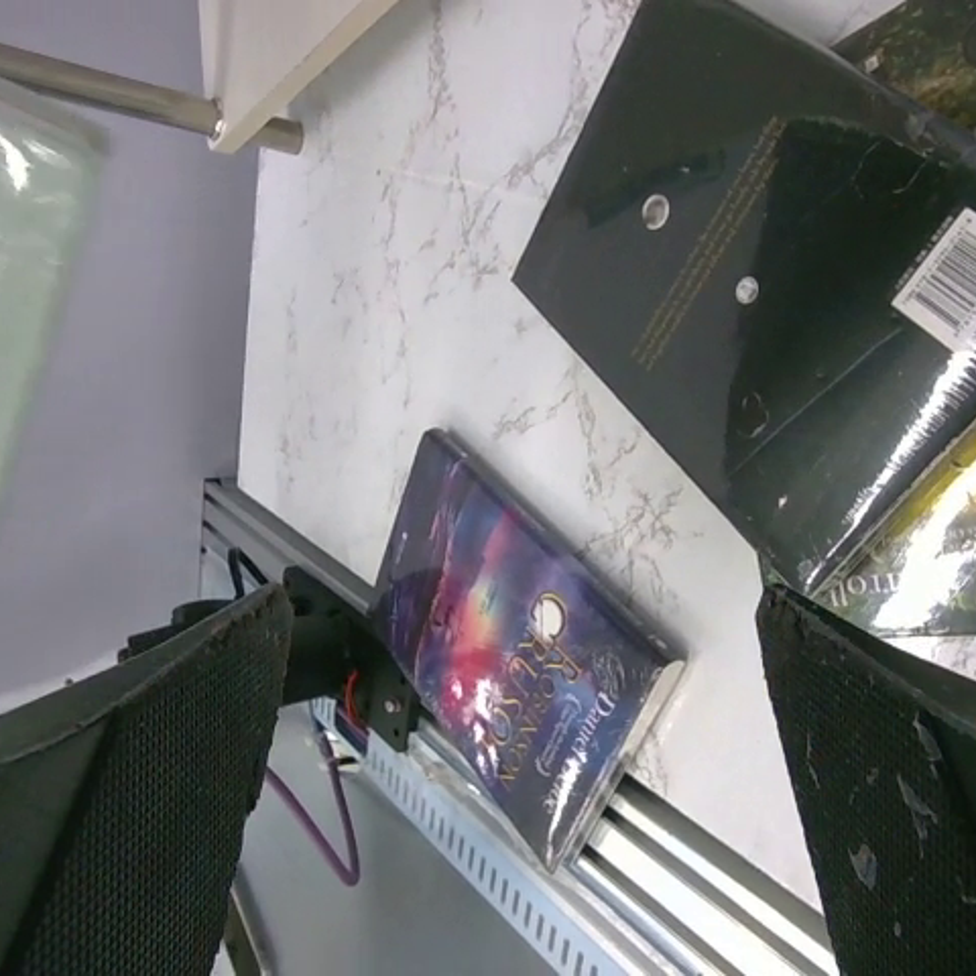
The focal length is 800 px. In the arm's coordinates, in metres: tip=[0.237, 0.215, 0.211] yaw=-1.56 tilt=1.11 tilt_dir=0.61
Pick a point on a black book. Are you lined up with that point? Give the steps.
Black book: pixel (808, 275)
Going straight down, the gripper lands at: (928, 537)
Offset right in the picture ≈ -0.033 m
Offset up in the picture ≈ 0.091 m
Picture right, in the arm's axes = (cos(yaw), sin(yaw)) = (cos(-1.56), sin(-1.56)) = (0.011, -1.000)
Picture up, in the arm's axes = (-sin(yaw), cos(yaw)) = (1.000, 0.011)
Move = offset right × picture right + offset up × picture up = -0.033 × (0.011, -1.000) + 0.091 × (1.000, 0.011) = (0.091, 0.034) m
Target = tip + move = (0.237, 0.215) + (0.091, 0.034) = (0.328, 0.249) m
Distance to move = √(0.091² + 0.034²) = 0.097 m
Lined up (within 0.02 m)? 0.097 ≥ 0.02, so no
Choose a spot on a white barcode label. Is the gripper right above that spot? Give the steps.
White barcode label: pixel (974, 275)
Going straight down, the gripper lands at: (928, 537)
Offset right in the picture ≈ 0.022 m
Offset up in the picture ≈ 0.083 m
Picture right, in the arm's axes = (cos(yaw), sin(yaw)) = (cos(-1.56), sin(-1.56)) = (0.011, -1.000)
Picture up, in the arm's axes = (-sin(yaw), cos(yaw)) = (1.000, 0.011)
Move = offset right × picture right + offset up × picture up = 0.022 × (0.011, -1.000) + 0.083 × (1.000, 0.011) = (0.083, -0.021) m
Target = tip + move = (0.237, 0.215) + (0.083, -0.021) = (0.320, 0.194) m
Distance to move = √(0.083² + (-0.021)²) = 0.086 m
Lined up (within 0.02 m)? 0.086 ≥ 0.02, so no
